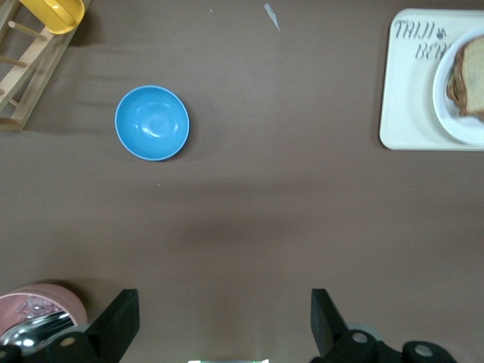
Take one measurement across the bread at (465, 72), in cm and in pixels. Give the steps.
Physical size: about 13.0 cm
Endpoints: (465, 44), (465, 116)
Size in the image = 116 - 44 = 72 px
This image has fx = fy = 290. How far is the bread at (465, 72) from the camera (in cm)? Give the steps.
Depth = focal length * physical size / size in the image = 290 * 13.0 / 72 = 52.4 cm
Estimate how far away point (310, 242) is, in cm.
64.8
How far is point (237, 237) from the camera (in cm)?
63.8
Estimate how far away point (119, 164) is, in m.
0.595
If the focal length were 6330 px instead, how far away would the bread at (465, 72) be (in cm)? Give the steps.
Depth = focal length * physical size / size in the image = 6330 * 13.0 / 72 = 1142.9 cm
